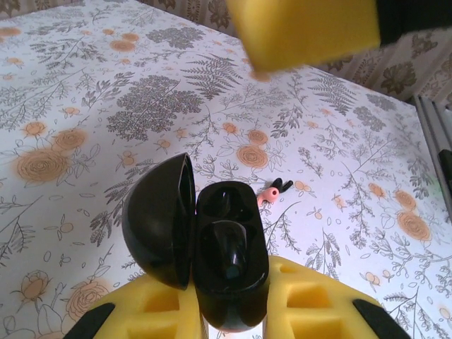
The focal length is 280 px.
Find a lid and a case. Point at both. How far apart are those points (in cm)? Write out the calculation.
Lid: at (159, 219), depth ≈ 6.4 cm
Case: at (229, 261), depth ≈ 6.4 cm
Offset in the image plane ≈ 1.9 cm
Depth offset = 6.4 - 6.4 = 0.0 cm
Total distance = sqrt(offset in the image plane^2 + depth offset^2) = sqrt(1.9^2 + 0.0^2) = 1.9 cm
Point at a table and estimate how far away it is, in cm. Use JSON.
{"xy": [106, 106], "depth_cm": 34.0}
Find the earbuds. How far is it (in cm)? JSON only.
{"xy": [274, 191], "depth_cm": 28.0}
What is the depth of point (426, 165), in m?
0.41
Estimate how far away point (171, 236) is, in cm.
6.1
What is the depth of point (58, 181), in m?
0.25
